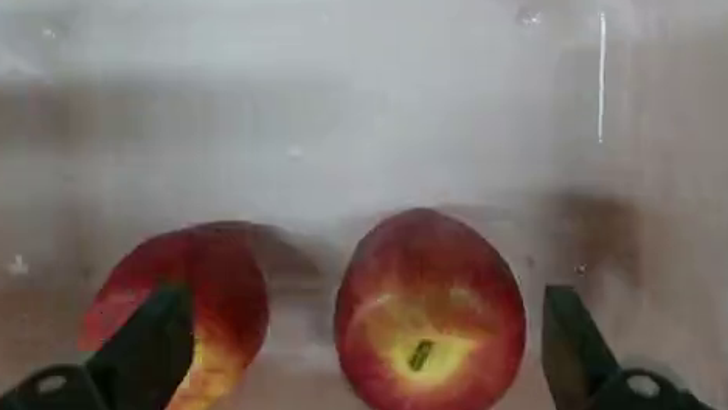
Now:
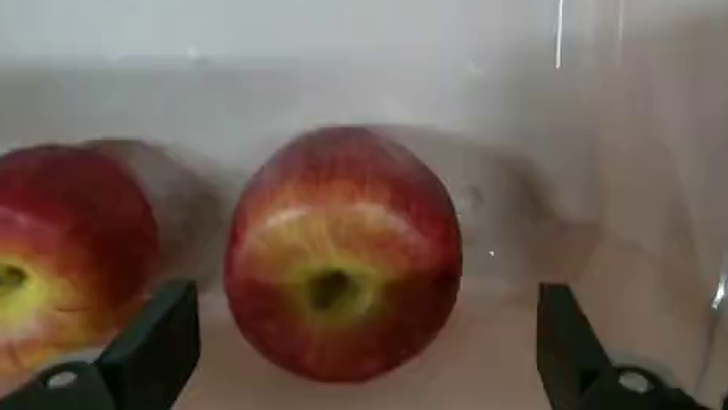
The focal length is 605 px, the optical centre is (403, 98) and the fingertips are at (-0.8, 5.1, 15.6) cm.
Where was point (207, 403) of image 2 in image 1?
out of view
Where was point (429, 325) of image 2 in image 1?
[502, 381]
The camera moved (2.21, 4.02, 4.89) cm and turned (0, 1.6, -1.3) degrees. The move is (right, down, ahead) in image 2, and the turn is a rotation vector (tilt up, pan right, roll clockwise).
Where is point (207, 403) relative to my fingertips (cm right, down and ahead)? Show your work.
Same point in image 1: out of view, so can't triangulate
Depth ≈ 21.1 cm
Right of the camera = (x - centre x) × depth / focal length = (207 - 403) × 21.1 / 605 = -6.8 cm
Down from the camera = (y - centre y) × depth / focal length = (403 - 98) × 21.1 / 605 = 10.6 cm
From the fingertips = (right, down, depth) - fingertips = (-6.8, 10.6, 21.1) - (-0.8, 5.1, 15.6) = (-6.0, 5.5, 5.5) cm
Would the fingertips close on that exact spot? no
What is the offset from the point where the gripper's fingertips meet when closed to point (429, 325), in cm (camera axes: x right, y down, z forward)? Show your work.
Same point in image 1: (502, 381)
Lens distortion: small
Corrected for the turn = (502, 381) rotated by (0, -1.6, 1.3) degrees = (478, 382)
Parallax in y = 382 - 325 = 57 px
Pixels from centre = 382 - 98 = 284 px
Depth = (focal length × move down - pixels from centre × move ahead) / parallax = (605 × 4.02 - 284 × 4.89) / 57 = (2432.1 - 1388.76) / 57 = 1043.34 / 57 = 18.3 cm
Right of the camera = (x - centre x) × depth / focal length = (429 - 403) × 18.3 / 605 = 0.8 cm
Down from the camera = (y - centre y) × depth / focal length = (325 - 98) × 18.3 / 605 = 6.9 cm
From the fingertips = (right, down, depth) - fingertips = (0.8, 6.9, 18.3) - (-0.8, 5.1, 15.6) = (1.6, 1.8, 2.7) cm
Would the fingertips close on that exact spot? no
